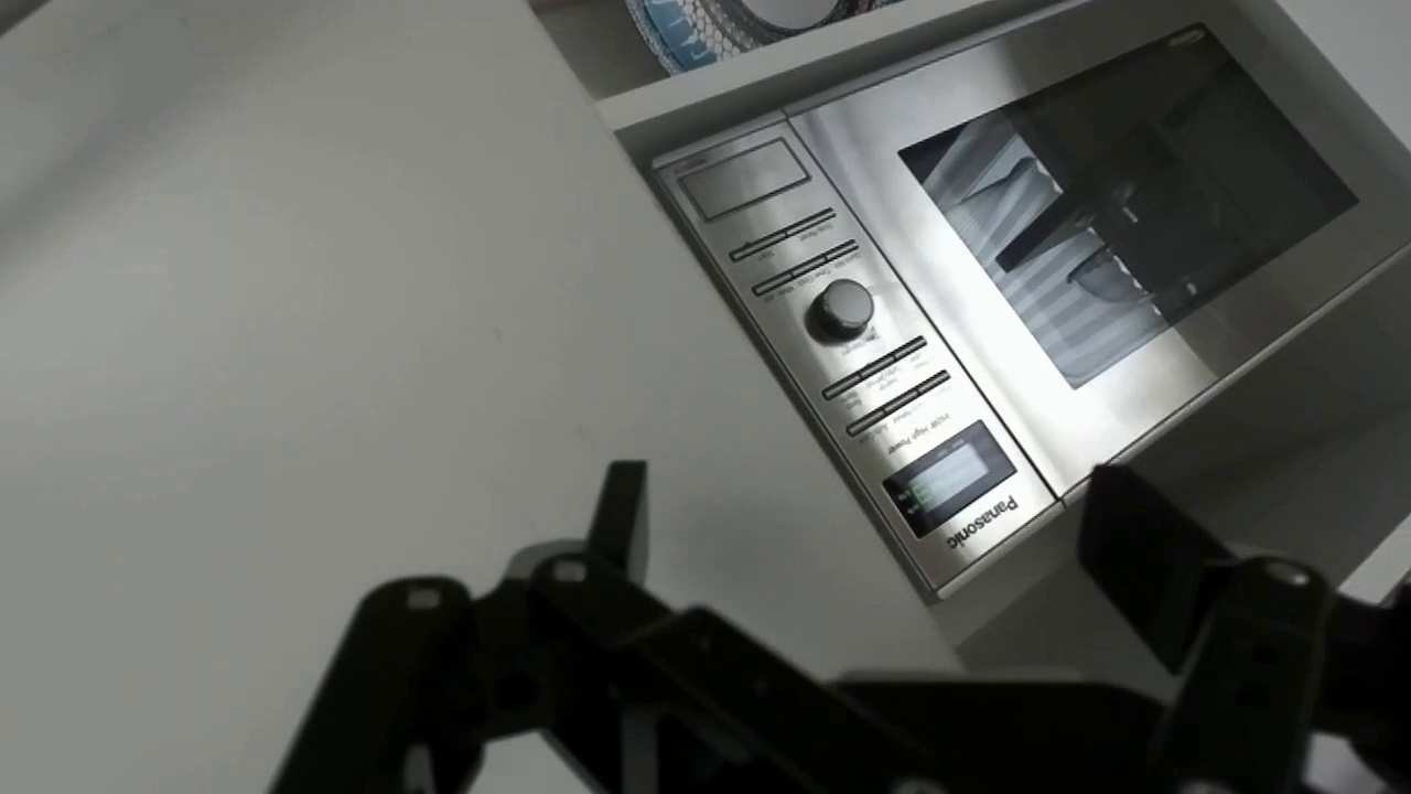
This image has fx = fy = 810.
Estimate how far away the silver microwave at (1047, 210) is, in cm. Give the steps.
True span ≈ 25.4 cm
Edges: (943, 52), (1180, 412)
Span in pixels = √((1180 − 943)² + (412 − 52)²) = 431 px
Distance = focal length × true span / span in pixels = 810 × 25.4 / 431 = 47.7 cm
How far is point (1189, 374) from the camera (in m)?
0.458
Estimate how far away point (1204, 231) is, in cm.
49.8
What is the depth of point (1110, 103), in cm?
51.8
